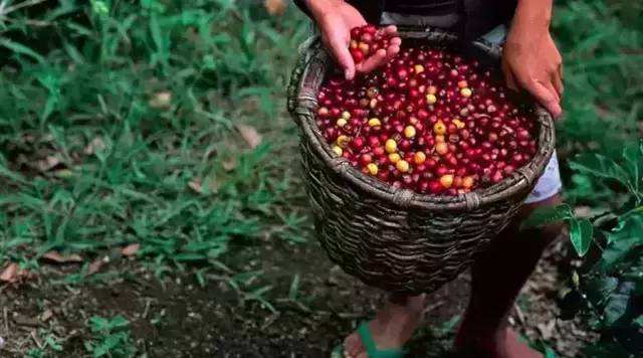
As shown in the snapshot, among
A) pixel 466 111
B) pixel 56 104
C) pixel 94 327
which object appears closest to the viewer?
pixel 466 111

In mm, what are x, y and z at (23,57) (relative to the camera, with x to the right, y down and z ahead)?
(-1328, -540, 3758)

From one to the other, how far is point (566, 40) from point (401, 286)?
2.42 metres

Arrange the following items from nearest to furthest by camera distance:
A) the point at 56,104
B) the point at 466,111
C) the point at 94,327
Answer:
1. the point at 466,111
2. the point at 94,327
3. the point at 56,104

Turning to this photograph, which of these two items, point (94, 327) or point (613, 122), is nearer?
point (94, 327)

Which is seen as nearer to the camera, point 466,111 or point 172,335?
point 466,111

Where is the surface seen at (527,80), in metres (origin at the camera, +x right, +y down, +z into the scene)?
(0.55, -0.26, 2.26)

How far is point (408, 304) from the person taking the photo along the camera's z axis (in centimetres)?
290

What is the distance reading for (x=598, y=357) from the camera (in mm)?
2195

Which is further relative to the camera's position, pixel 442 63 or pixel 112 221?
pixel 112 221

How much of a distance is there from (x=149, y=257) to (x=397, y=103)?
52.8 inches

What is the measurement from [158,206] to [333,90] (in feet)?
4.07

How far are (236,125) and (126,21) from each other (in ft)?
2.25

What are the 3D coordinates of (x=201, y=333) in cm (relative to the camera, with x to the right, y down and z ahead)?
(-43, 55, 300)

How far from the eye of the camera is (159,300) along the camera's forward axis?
3.08 meters

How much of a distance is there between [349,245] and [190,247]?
43.6 inches

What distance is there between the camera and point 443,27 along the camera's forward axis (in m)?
2.50

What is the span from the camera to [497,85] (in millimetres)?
2430

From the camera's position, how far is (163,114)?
11.9 ft

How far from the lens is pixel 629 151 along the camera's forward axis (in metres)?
2.14

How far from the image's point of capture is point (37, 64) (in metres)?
3.69

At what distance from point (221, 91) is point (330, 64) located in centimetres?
153

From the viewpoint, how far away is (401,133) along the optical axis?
2250 mm
